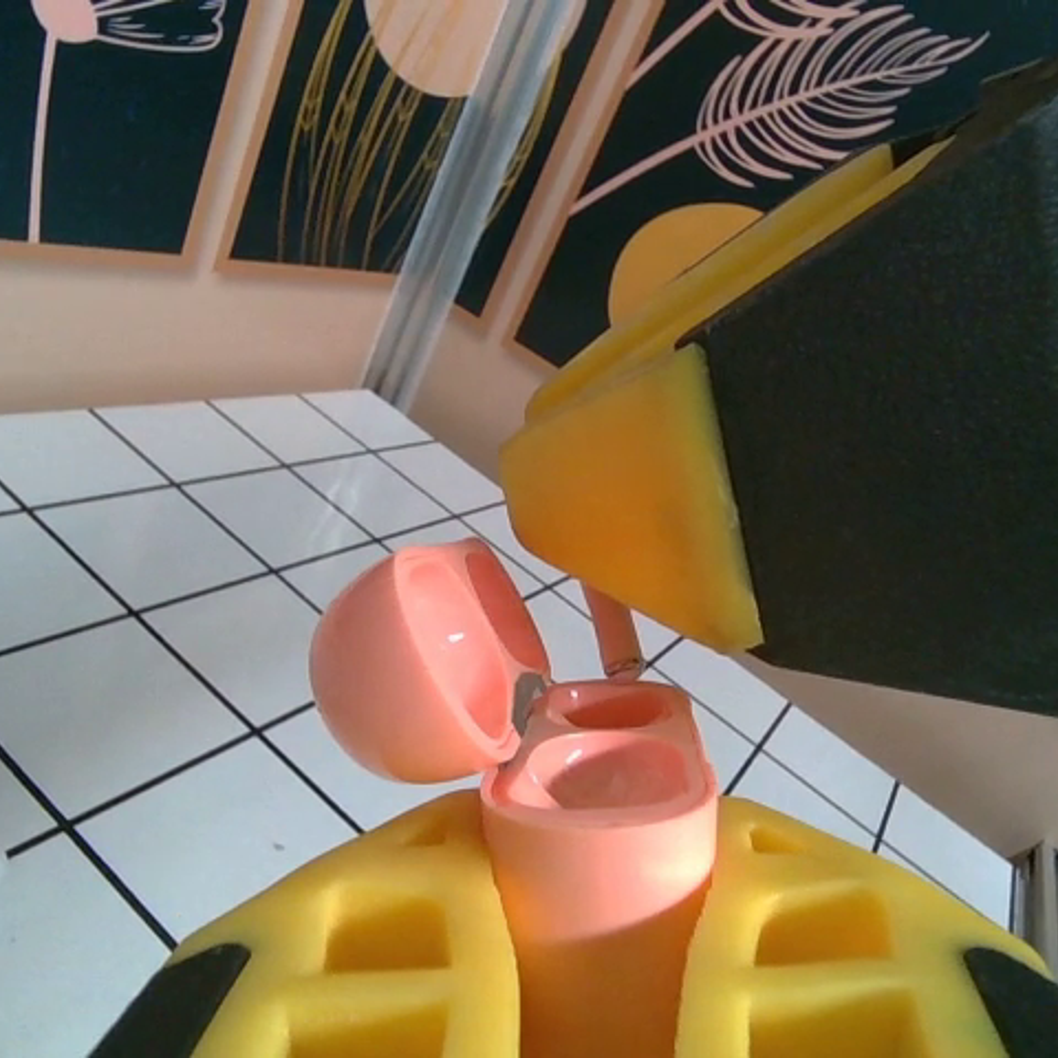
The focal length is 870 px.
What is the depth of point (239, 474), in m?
0.628
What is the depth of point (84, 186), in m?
0.534
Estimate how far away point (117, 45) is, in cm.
50.2
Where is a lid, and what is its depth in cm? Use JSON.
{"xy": [428, 649], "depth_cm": 7.3}
